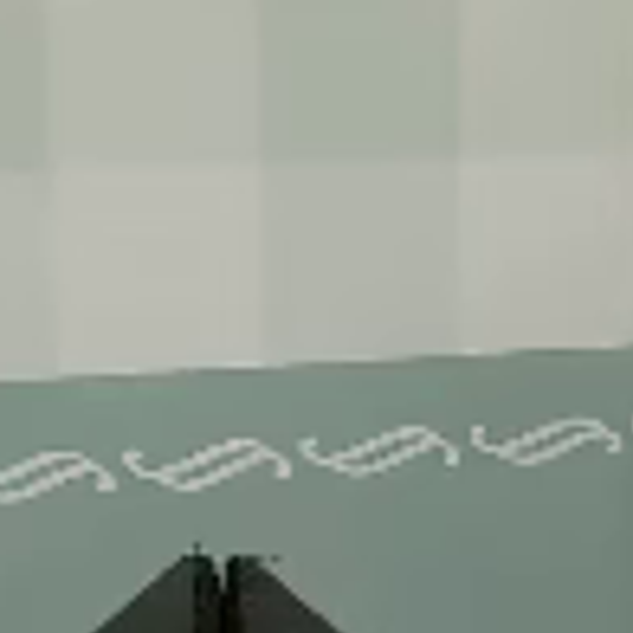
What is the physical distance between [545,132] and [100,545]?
12.0 centimetres

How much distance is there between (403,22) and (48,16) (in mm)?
68

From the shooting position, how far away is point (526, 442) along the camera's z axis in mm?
319

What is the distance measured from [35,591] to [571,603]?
11.1 cm

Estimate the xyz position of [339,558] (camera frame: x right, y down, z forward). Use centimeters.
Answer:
(0.5, 4.9, 31.3)

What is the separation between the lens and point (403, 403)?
31.2 centimetres

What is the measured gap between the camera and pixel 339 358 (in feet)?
1.009

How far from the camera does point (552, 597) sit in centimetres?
32.4

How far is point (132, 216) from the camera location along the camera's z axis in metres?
0.294

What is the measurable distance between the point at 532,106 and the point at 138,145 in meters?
0.078

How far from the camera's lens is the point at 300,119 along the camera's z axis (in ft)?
0.979

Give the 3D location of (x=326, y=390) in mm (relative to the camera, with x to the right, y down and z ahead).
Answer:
(2, 15, 308)

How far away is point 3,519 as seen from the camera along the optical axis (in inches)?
11.68

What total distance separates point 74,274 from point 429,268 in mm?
70

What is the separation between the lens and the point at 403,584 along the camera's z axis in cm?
31.7

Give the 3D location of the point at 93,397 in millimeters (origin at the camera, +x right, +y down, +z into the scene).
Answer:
(-43, 16, 298)

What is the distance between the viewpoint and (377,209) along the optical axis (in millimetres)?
305

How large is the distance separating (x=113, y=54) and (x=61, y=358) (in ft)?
0.190
